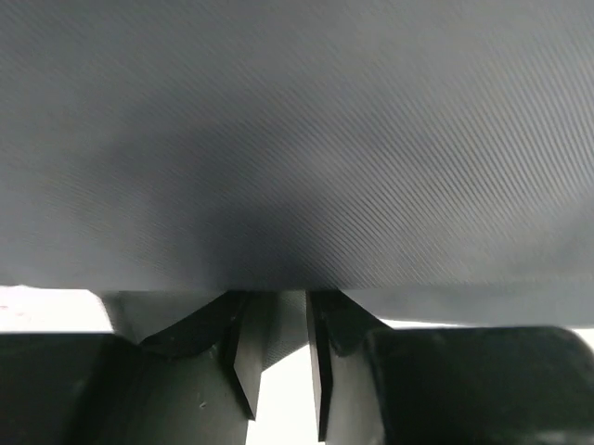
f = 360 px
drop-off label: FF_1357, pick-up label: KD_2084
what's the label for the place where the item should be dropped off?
FF_1357
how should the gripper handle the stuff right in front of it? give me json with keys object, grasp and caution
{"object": "grey ribbed fabric", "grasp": "pinch a fold or the edge between the two fingers", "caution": "pull gently so it doesn't snag or stretch"}
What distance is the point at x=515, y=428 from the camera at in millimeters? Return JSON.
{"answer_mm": 29}
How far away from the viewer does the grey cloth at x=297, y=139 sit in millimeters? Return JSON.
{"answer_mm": 101}
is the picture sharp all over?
no, parts of it are blurry
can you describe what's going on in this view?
a big piece of grey fabric with fine diagonal ribbing fills most of the view, very close to the camera. two dark gripper fingers come in from the bottom with a gap between them, and a bright white background shows through below the fabric.
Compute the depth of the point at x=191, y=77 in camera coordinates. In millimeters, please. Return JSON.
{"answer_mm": 94}
